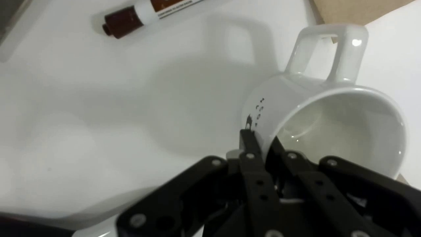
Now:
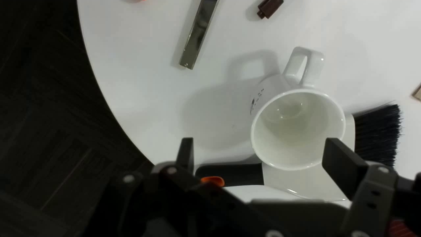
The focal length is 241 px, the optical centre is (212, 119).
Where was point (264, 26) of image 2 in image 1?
[118, 48]
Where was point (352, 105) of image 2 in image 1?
hidden
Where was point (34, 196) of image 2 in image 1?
out of view
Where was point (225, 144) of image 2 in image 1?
[33, 193]
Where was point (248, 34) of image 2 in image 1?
[92, 51]
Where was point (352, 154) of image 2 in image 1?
on the gripper
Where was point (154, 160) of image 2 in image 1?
out of view
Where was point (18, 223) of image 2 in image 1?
out of view
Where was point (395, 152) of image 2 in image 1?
out of view
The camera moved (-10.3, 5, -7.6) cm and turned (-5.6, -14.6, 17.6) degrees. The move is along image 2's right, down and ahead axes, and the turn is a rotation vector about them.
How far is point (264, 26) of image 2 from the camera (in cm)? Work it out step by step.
In image 1: (118, 48)
Lens distortion: small
Corrected for the turn = (118, 48) rotated by (5.6, 14.6, -17.6) degrees = (162, 50)
Parallax in x = 162 - 264 = -102 px
Pixels from centre = 162 - 212 = -50 px
Depth = (focal length × move right - pixels from centre × move ahead) / parallax = (241 × (-10.3) - (-50) × (-7.6)) / (-102) = (-2482.3 - 380) / (-102) = -2862.3 / (-102) = 28.1 cm
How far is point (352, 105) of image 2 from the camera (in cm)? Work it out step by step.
In image 1: hidden, so can't triangulate
Depth ≈ 32.8 cm
